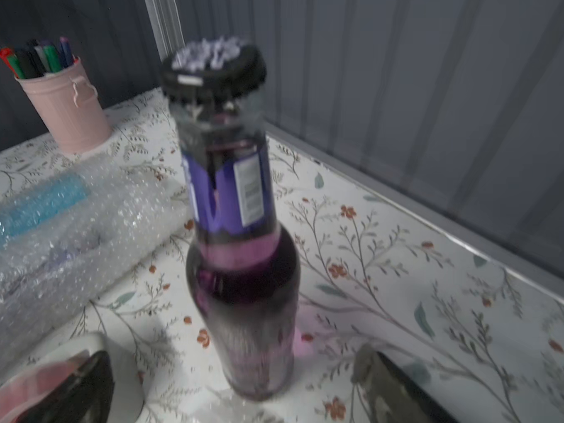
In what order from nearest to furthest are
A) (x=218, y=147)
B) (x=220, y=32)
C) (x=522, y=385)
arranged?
(x=218, y=147), (x=522, y=385), (x=220, y=32)

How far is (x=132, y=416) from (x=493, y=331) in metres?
0.277

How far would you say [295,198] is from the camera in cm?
34.1

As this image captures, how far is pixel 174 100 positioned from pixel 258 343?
107 mm

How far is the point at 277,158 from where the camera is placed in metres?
0.393

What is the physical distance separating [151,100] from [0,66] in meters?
0.237

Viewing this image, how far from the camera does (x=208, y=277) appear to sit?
0.105m

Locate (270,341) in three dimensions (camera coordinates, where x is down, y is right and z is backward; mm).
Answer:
(56, -7, -132)

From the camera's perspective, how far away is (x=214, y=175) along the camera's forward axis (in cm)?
7.6

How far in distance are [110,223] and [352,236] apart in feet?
0.790

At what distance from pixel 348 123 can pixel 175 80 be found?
327 millimetres

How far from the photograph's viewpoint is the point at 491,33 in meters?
0.234

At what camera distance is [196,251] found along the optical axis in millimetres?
107

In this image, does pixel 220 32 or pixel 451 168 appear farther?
pixel 220 32

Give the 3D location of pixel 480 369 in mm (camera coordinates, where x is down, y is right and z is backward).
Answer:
(106, 140, -225)

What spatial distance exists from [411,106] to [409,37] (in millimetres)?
58

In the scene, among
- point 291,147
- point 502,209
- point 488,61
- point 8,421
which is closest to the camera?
point 8,421

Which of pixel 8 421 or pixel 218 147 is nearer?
pixel 218 147

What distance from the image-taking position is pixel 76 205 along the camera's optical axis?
24.4 centimetres

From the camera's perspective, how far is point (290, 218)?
31.7 centimetres

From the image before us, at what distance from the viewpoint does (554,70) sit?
22.2cm

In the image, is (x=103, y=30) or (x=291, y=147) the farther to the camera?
(x=103, y=30)

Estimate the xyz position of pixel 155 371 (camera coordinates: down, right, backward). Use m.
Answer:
(0.118, -0.101, -0.210)
